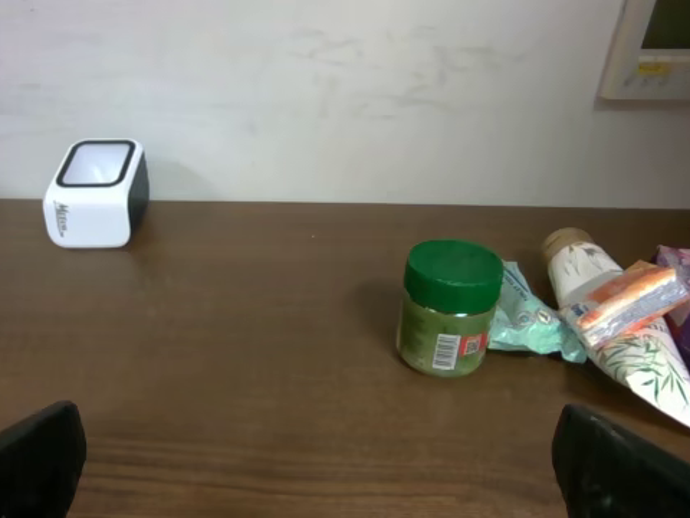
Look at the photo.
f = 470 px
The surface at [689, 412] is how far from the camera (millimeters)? 307mm
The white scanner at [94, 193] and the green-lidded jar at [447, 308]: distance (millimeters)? 384mm
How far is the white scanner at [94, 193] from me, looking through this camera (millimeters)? 476mm
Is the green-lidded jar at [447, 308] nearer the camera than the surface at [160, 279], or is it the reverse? the green-lidded jar at [447, 308]
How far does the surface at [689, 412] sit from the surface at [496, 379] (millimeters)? 115mm
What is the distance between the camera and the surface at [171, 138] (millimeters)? 584mm
